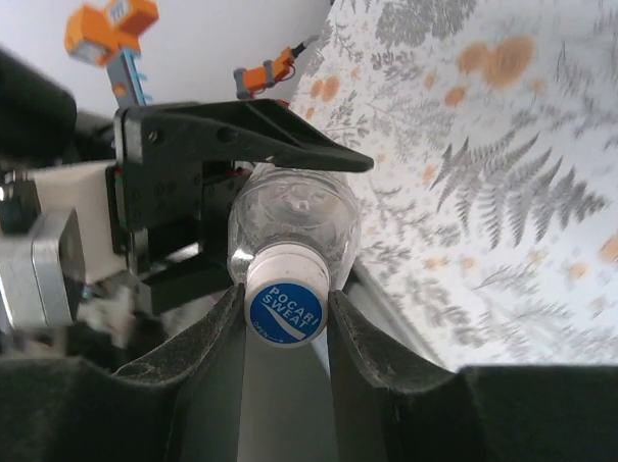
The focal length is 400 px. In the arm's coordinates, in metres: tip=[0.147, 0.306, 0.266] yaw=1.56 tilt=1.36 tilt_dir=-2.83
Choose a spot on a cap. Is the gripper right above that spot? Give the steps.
Cap: pixel (287, 280)
Going straight down, the gripper lands at: (586, 334)
Offset right in the image ≈ 0.014 m, ignoring height (the point only appears left of the landing spot because of the viewpoint)
Offset up in the image ≈ 0.001 m
Image right, in the arm's axes = (cos(yaw), sin(yaw)) = (cos(1.56), sin(1.56)) = (0.011, 1.000)
Image up, in the arm's axes = (-sin(yaw), cos(yaw)) = (-1.000, 0.011)
Move = offset right * image right + offset up * image up = 0.014 * (0.011, 1.000) + 0.001 * (-1.000, 0.011) = (-0.001, 0.014) m
New position = tip + move = (0.147, 0.306) + (-0.001, 0.014) = (0.146, 0.320) m
Distance to move = sqrt((-0.001)^2 + 0.014^2) = 0.014 m
Lined up (within 0.02 m)? 0.014 < 0.02, so yes
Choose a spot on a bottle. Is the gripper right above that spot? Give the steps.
Bottle: pixel (294, 228)
Going straight down, the gripper lands at: (586, 334)
Offset right in the image ≈ -0.012 m
Offset up in the image ≈ 0.032 m
Image right, in the arm's axes = (cos(yaw), sin(yaw)) = (cos(1.56), sin(1.56)) = (0.011, 1.000)
Image up, in the arm's axes = (-sin(yaw), cos(yaw)) = (-1.000, 0.011)
Move = offset right * image right + offset up * image up = -0.012 * (0.011, 1.000) + 0.032 * (-1.000, 0.011) = (-0.032, -0.012) m
New position = tip + move = (0.147, 0.306) + (-0.032, -0.012) = (0.115, 0.294) m
Distance to move = sqrt((-0.032)^2 + (-0.012)^2) = 0.034 m
Lined up (within 0.02 m)? 0.034 >= 0.02, so no
